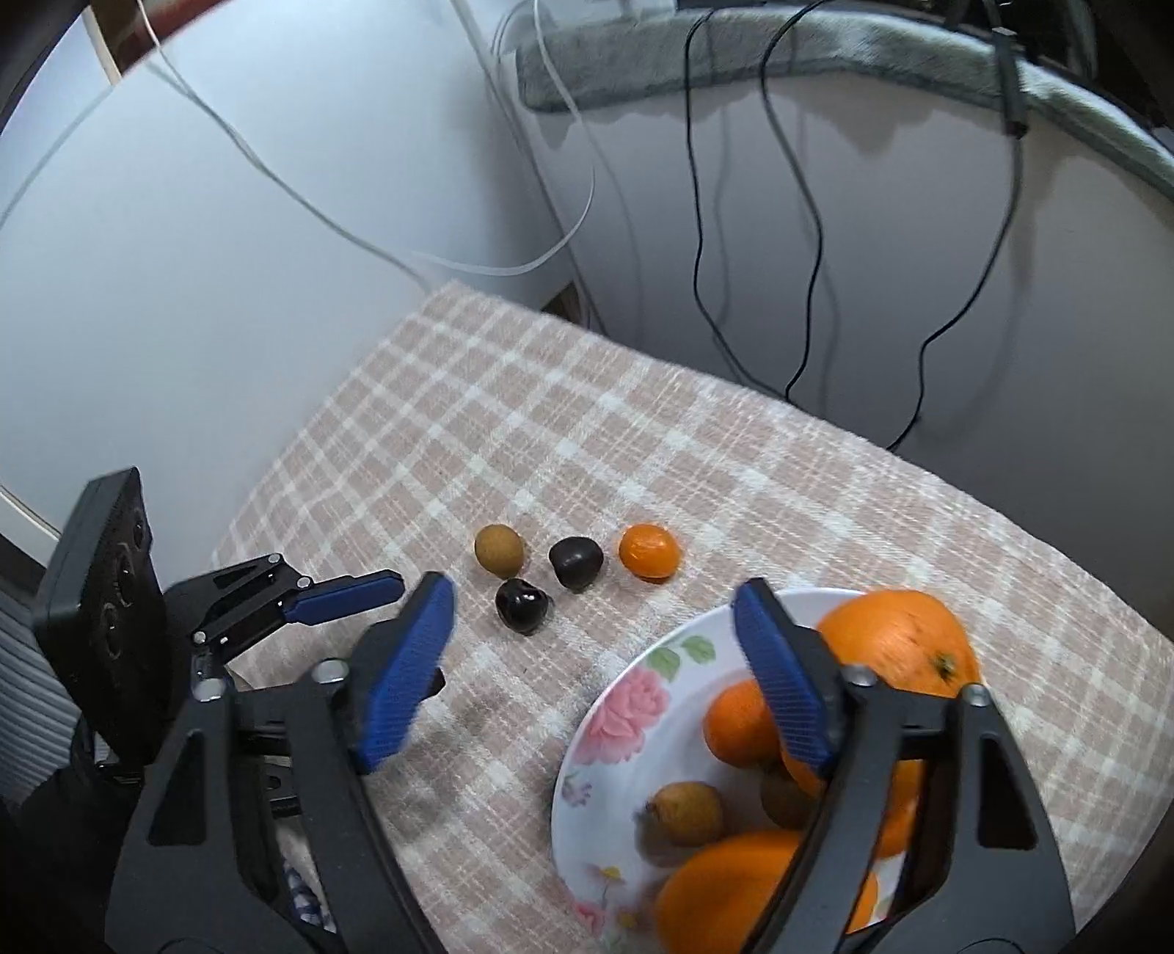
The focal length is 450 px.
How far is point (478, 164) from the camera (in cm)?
38.9
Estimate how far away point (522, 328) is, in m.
0.33
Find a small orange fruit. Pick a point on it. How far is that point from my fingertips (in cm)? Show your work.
Where the fingertips would meet: pixel (593, 587), depth ≈ 12.9 cm
Small orange fruit: pixel (650, 551), depth ≈ 19.6 cm
Forward = object depth - fingertip depth = 19.6 - 12.9 = 6.7 cm
Right of the fingertips ≈ 2.6 cm
Down from the fingertips ≈ 0.3 cm
Distance = √(forward² + right² + down²) = √(6.7² + 2.6² + 0.3²) = 7.2 cm
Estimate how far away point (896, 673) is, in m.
0.09
